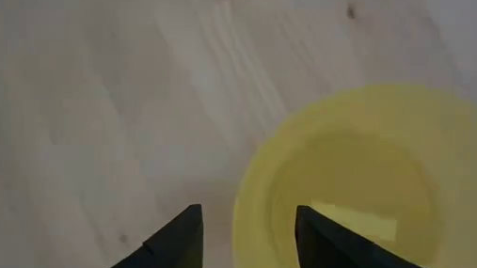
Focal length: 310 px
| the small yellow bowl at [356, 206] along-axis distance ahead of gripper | 4.9 centimetres. |
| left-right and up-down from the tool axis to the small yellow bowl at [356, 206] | Right 6.3 centimetres, then down 2.2 centimetres. |
